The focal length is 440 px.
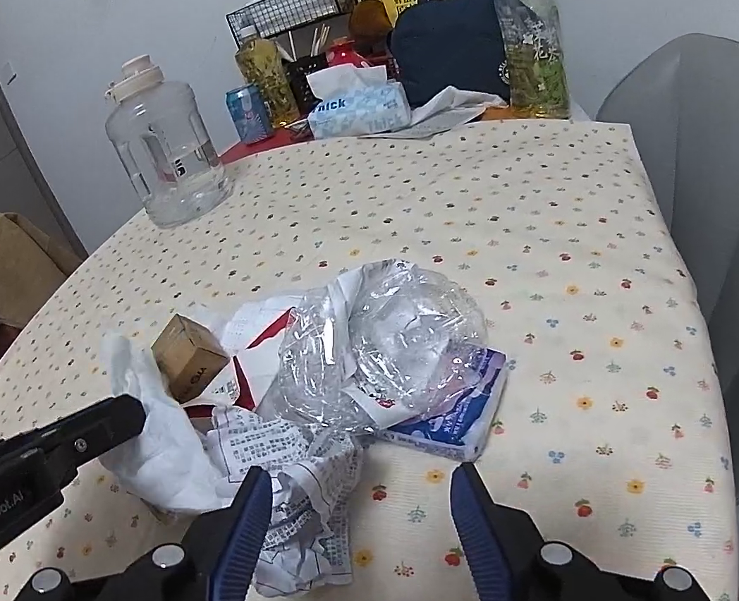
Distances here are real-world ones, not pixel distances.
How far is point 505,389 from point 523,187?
237 millimetres

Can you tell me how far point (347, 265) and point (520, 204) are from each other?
0.157m

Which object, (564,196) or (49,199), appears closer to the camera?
(564,196)

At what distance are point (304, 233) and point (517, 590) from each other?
0.351m

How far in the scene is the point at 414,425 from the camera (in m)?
0.184

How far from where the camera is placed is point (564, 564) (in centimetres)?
6.5

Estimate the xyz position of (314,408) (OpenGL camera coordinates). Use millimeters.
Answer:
(-23, -45, -178)

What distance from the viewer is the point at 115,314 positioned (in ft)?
1.232

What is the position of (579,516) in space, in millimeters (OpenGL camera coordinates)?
(87, -84, -145)

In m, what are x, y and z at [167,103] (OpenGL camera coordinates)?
(-0.236, 0.245, -0.442)

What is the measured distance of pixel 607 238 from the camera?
11.31 inches

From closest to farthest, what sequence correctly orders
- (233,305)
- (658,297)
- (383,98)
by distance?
(658,297) < (233,305) < (383,98)

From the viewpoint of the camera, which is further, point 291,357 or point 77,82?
point 77,82

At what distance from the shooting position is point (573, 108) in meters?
0.573

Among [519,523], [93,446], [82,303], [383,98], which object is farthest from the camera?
[383,98]

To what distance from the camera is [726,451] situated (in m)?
0.146

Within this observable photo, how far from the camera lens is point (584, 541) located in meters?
0.136

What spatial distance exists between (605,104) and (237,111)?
606mm

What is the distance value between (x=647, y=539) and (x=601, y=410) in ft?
0.223

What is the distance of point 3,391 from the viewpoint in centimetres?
33.5

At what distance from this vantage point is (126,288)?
16.41 inches

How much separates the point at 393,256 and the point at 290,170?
0.987 ft
